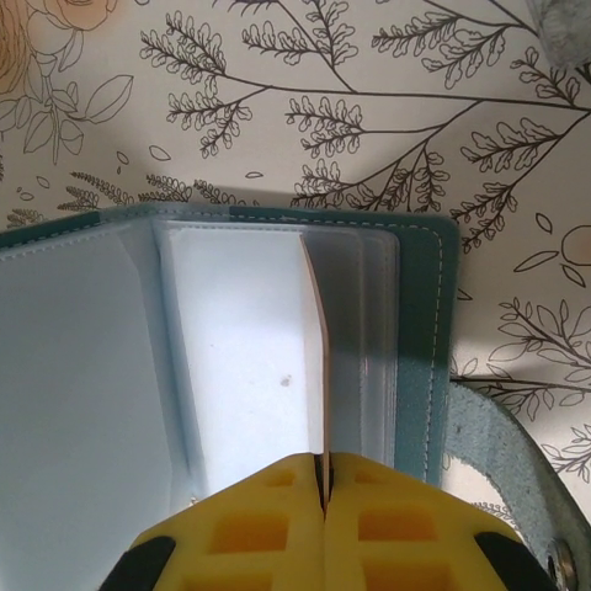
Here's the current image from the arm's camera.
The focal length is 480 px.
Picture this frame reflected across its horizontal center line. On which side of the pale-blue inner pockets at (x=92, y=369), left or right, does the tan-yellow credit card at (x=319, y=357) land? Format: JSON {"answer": "right"}
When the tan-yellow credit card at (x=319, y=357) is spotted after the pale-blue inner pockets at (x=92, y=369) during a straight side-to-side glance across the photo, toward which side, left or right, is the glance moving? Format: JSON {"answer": "right"}
